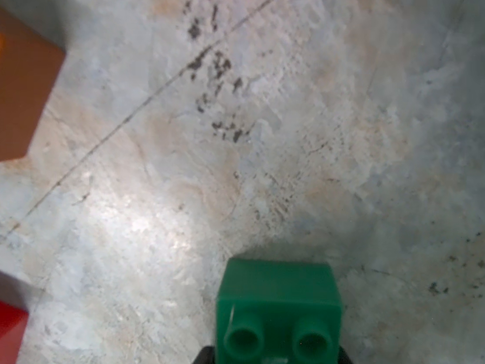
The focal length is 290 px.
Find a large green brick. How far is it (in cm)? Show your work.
Position in the image: (278, 302)
Opposite edges: (216, 359), (336, 362)
Span in pixels = sqrt((336 - 216)**2 + (362 - 359)**2) = 120 px
Real span ~ 3.1 cm
Depth = focal length * real span / span in pixels = 290 * 3.1 / 120 = 7.5 cm
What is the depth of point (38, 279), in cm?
9.5
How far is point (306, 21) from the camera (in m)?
0.075
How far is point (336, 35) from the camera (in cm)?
7.6
